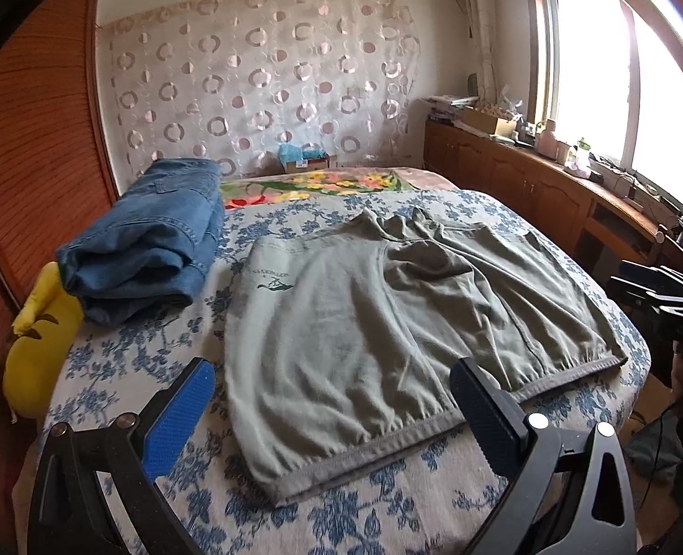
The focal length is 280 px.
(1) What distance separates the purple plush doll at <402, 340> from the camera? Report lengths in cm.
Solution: Not visible.
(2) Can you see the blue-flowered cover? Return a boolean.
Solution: True
